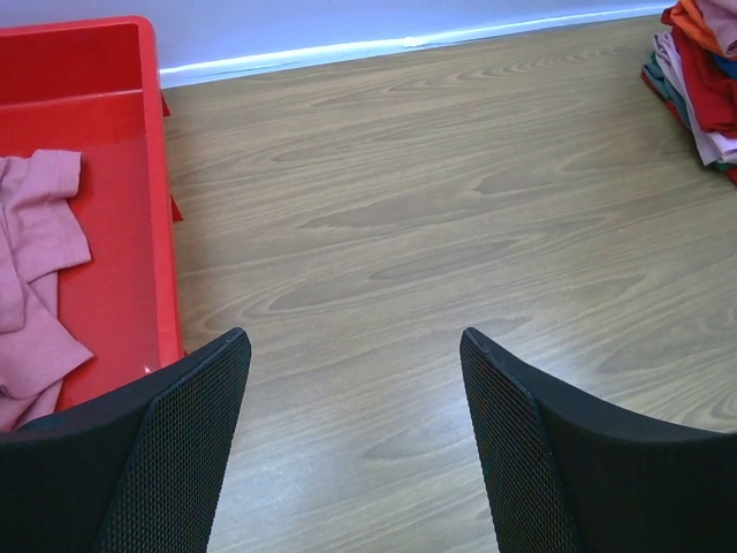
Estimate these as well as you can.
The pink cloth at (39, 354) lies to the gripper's left.
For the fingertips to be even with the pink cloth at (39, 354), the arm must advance 10 centimetres.
